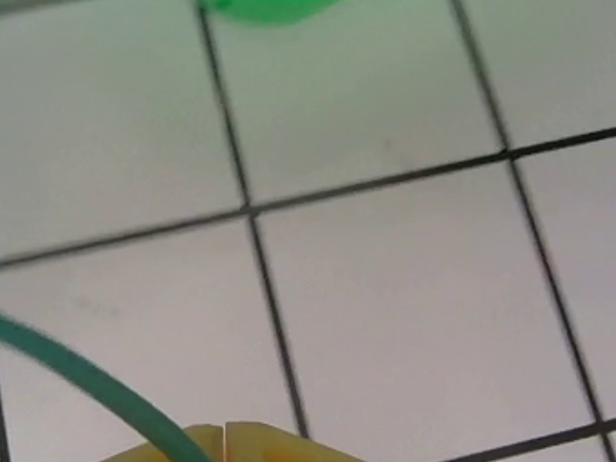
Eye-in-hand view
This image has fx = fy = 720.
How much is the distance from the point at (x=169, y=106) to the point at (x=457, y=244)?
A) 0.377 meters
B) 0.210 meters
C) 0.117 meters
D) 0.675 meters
C)
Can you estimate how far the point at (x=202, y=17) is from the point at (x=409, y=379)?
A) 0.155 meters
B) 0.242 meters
A)
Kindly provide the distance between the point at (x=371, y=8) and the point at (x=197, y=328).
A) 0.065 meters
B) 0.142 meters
B)
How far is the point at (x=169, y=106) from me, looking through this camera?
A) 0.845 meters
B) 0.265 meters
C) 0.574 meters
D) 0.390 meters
B)
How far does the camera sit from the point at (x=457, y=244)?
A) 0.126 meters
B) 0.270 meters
B)
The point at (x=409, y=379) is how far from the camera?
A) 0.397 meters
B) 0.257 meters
B)
